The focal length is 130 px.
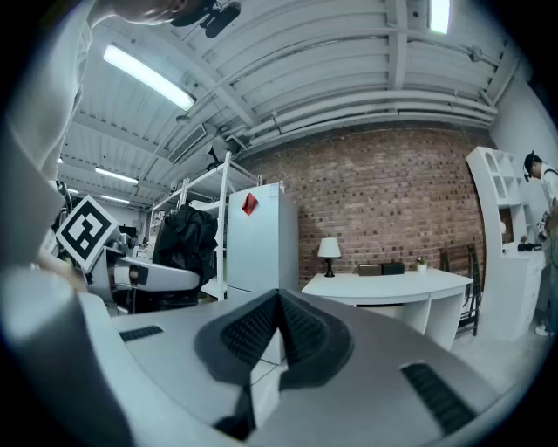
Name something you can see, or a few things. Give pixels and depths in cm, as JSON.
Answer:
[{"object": "brick wall", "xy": [384, 209], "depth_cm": 113.9}]

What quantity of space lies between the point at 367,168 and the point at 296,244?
1.16 m

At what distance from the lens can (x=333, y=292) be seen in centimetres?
73.4

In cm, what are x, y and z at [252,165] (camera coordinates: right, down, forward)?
(-45.1, -92.9, 199.8)

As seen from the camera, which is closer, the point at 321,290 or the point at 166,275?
the point at 166,275

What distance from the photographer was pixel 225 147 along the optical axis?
187.3 cm

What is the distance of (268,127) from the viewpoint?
62.58 inches

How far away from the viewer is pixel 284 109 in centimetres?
155.5

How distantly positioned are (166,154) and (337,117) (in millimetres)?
3223

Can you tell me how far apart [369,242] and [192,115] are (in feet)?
9.67

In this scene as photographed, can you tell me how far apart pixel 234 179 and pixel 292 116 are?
41.22 inches

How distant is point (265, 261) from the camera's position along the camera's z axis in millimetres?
929

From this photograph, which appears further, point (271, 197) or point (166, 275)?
point (271, 197)

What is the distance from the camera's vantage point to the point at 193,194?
1.79 m

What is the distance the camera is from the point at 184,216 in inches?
6.29

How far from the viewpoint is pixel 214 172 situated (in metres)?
1.34

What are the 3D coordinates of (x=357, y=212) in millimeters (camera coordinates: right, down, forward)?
(797, -109, 1255)

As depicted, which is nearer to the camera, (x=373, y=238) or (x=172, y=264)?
(x=172, y=264)
